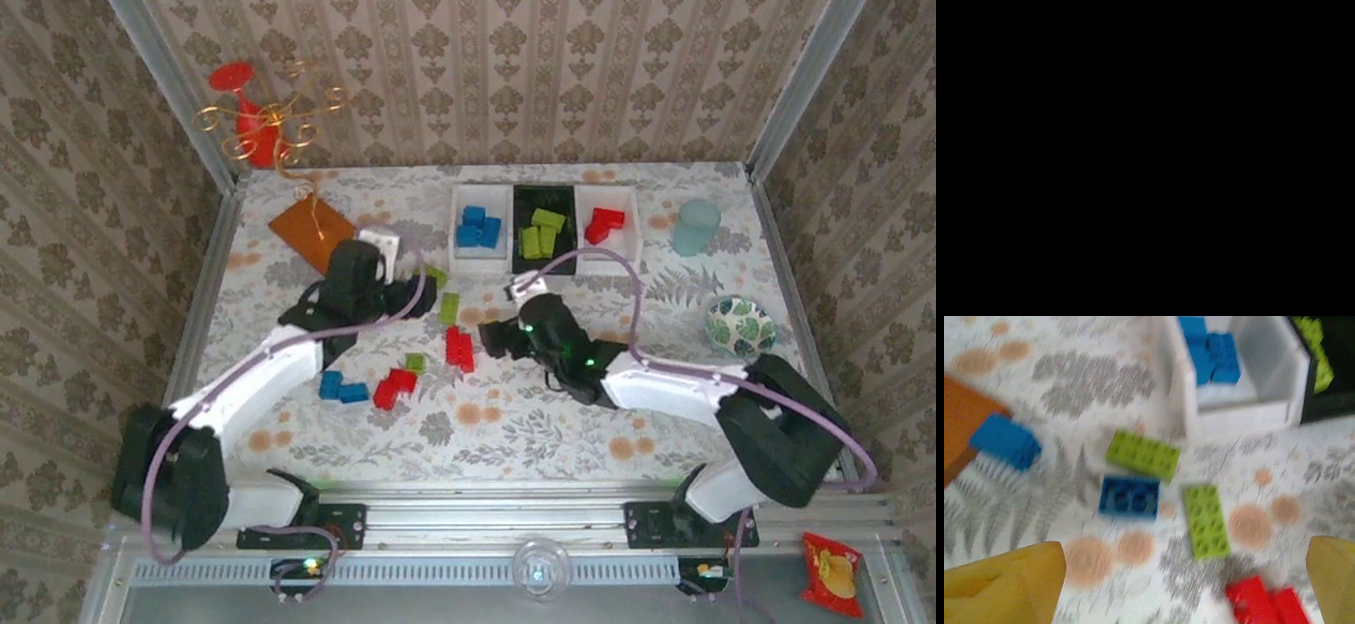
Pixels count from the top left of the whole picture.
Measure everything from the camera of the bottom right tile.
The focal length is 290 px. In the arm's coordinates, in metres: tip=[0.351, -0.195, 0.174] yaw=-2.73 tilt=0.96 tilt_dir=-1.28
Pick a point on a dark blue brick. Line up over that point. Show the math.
Dark blue brick: pixel (1128, 496)
Where the gripper would land: (1152, 584)
Gap right in the image: about -0.025 m
Gap up in the image: about 0.066 m
Image right, in the arm's axes = (cos(yaw), sin(yaw)) = (cos(-2.73), sin(-2.73)) = (-0.916, -0.400)
Image up, in the arm's axes = (-sin(yaw), cos(yaw)) = (0.400, -0.916)
Move = gap right * image right + gap up * image up = -0.025 * (-0.916, -0.400) + 0.066 * (0.400, -0.916) = (0.049, -0.050) m
Target = tip + move = (0.351, -0.195) + (0.049, -0.050) = (0.400, -0.245) m
Distance to move = sqrt(0.049^2 + (-0.050)^2) = 0.070 m
Lined up before moving (within 0.02 m)? 0.070 >= 0.02, so no
